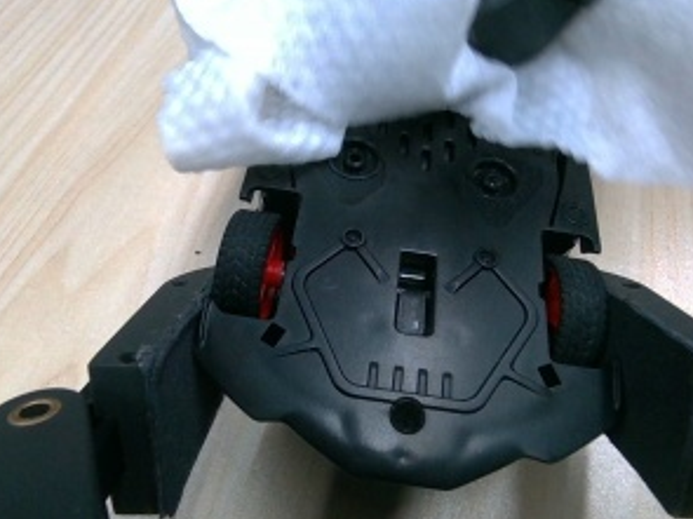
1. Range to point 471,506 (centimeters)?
Around 10.2 centimeters.
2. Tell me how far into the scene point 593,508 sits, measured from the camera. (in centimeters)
Around 10.0 centimeters.
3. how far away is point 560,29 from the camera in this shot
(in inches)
Around 3.9 inches.
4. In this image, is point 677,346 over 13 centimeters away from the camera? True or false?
False.
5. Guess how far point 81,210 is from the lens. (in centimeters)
Around 15.4 centimeters.
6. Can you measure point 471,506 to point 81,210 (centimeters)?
Around 13.4 centimeters.
